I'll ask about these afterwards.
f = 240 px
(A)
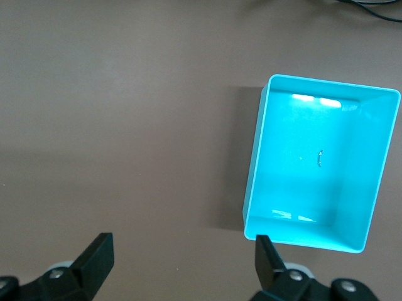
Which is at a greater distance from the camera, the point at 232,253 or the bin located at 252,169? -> point at 232,253
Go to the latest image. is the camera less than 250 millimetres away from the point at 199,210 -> no
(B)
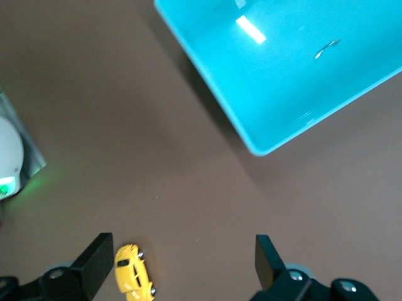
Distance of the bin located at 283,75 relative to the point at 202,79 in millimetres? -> 124
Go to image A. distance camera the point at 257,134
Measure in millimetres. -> 523
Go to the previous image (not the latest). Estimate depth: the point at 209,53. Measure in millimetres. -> 533
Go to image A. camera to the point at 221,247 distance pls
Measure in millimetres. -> 594
